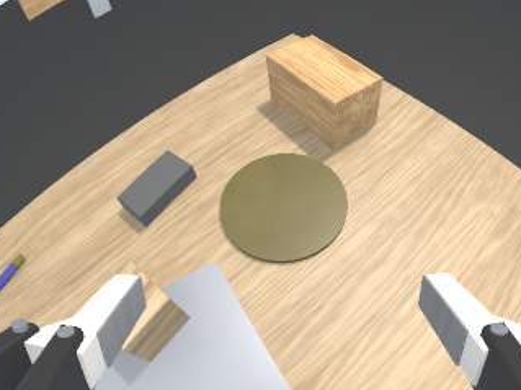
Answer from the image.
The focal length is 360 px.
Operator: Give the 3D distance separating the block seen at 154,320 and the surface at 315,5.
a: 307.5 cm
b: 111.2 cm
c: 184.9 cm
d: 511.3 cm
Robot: c
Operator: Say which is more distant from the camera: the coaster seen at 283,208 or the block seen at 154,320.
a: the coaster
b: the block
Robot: a
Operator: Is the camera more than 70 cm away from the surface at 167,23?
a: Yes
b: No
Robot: a
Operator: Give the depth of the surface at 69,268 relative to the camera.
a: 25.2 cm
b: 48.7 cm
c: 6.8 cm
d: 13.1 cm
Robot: a
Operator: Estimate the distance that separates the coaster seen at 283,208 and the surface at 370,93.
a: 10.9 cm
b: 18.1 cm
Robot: a
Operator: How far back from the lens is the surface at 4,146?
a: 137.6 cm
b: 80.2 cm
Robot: a
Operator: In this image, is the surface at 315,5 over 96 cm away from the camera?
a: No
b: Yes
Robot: b
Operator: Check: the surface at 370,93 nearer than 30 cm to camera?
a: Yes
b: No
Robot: a
